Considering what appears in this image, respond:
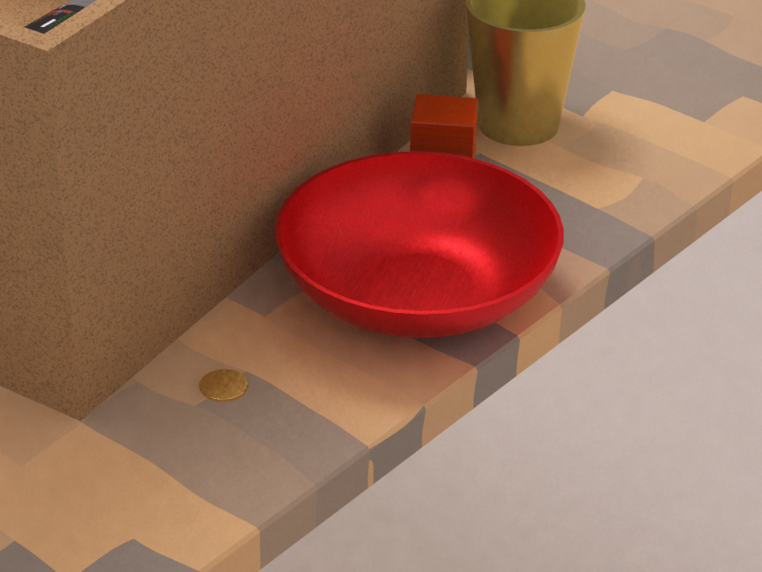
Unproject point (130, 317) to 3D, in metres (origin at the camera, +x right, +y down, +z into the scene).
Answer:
(-0.132, 0.016, 1.133)

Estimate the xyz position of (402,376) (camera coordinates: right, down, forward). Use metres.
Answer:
(0.012, 0.049, 1.157)

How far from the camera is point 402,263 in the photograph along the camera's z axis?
1.236 metres

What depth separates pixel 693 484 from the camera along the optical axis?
7.758ft

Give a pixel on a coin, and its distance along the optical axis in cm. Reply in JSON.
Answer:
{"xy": [223, 385], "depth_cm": 114.6}

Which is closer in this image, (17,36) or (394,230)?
(17,36)

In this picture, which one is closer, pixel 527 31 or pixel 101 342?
pixel 101 342

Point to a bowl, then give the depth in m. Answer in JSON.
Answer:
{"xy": [419, 242], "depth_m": 1.252}

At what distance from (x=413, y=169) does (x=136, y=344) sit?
212 mm

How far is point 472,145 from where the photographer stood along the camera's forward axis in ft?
4.223

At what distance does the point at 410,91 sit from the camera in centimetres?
133.1

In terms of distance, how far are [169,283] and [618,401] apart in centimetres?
138.7

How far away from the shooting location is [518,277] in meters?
1.212

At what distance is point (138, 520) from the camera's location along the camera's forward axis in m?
1.061

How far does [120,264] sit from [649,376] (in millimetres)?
1486

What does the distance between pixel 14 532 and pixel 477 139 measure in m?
0.439

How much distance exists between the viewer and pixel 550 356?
2.548 meters

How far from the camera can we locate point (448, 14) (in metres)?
1.341

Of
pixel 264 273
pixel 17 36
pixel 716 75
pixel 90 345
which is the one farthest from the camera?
pixel 716 75
